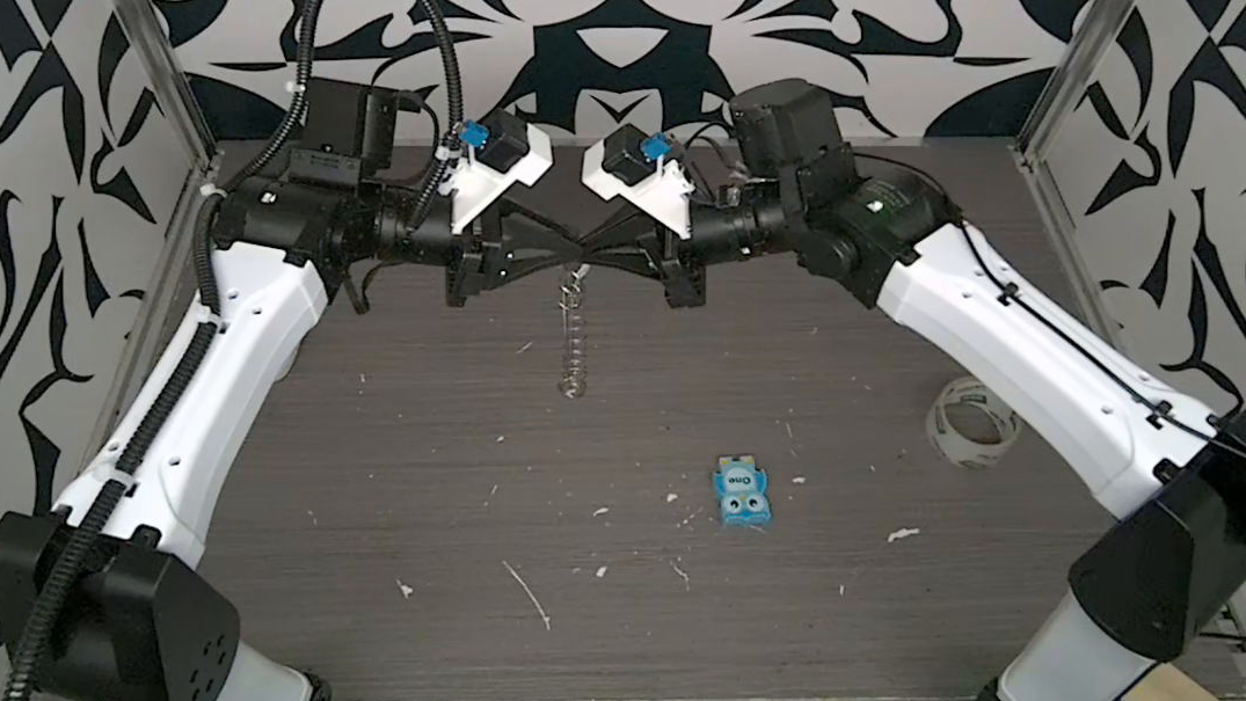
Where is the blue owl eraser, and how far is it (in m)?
(744, 490), 0.899 m
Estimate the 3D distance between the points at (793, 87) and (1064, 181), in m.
0.84
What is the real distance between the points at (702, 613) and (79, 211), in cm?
79.2
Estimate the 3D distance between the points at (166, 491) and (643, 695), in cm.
53.7
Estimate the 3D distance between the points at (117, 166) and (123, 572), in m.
0.79
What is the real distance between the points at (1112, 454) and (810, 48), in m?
0.79
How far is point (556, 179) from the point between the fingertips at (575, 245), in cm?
9.8
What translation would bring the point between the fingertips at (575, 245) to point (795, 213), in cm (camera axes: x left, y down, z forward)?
-15.0, -2.2, -10.2
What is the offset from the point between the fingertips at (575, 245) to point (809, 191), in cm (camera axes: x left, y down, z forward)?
-15.8, -3.7, -10.5
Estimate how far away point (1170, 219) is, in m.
1.00
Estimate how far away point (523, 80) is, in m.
1.19
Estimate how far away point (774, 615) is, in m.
0.84
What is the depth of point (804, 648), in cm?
81.9
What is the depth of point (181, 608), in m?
0.43
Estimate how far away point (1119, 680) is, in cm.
55.2
